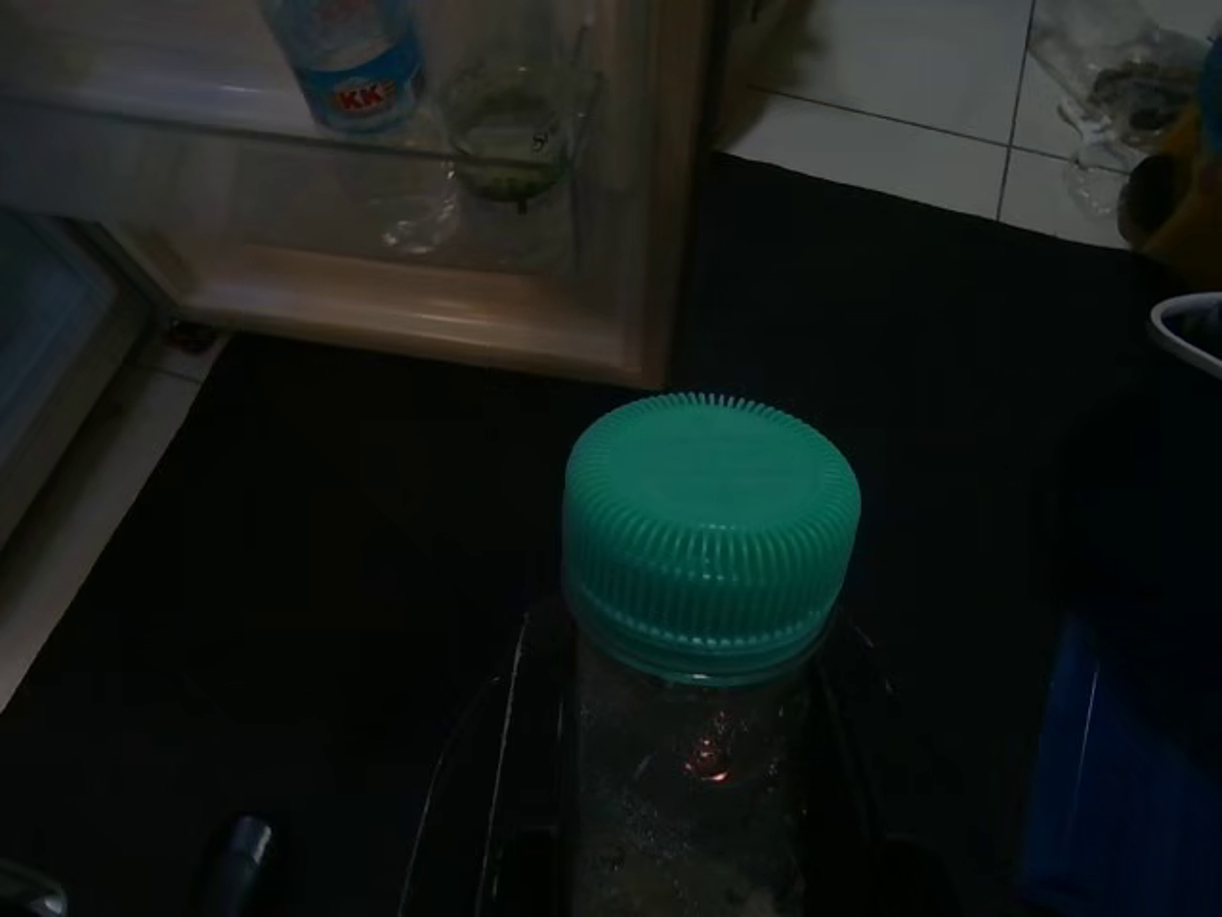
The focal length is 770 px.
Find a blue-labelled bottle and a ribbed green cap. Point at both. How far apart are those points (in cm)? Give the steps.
Blue-labelled bottle: pixel (344, 56), depth ≈ 31.9 cm
Ribbed green cap: pixel (713, 532), depth ≈ 6.5 cm
Gap in the image plane ≈ 20.6 cm
Depth gap = 31.9 - 6.5 = 25.4 cm
Distance = sqrt(gap in the image plane^2 + depth gap^2) = sqrt(20.6^2 + 25.4^2) = 32.7 cm
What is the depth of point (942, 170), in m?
0.910
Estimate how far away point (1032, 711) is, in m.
0.681
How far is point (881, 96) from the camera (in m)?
0.947
